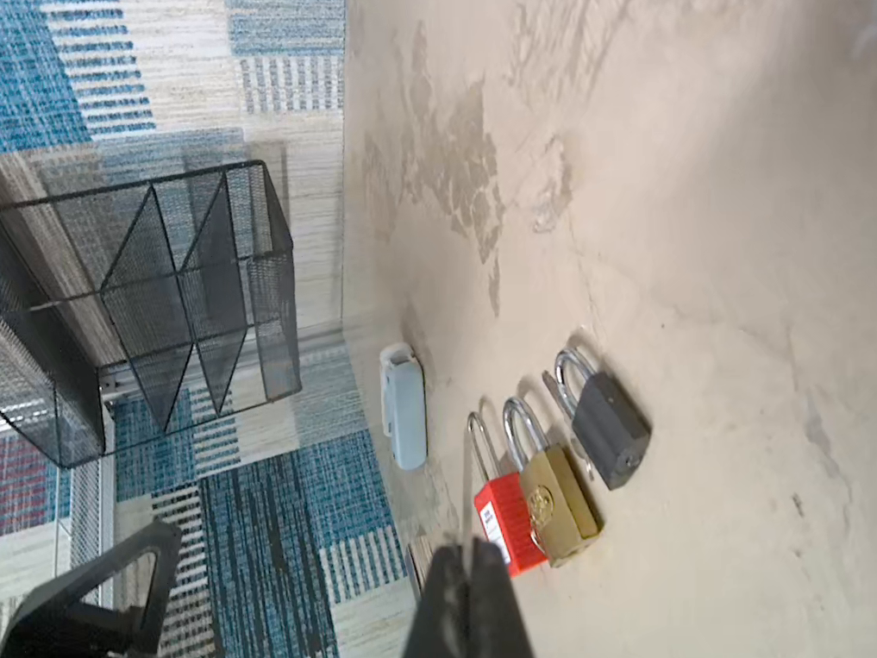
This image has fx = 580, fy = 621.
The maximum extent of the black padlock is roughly 5.4 centimetres.
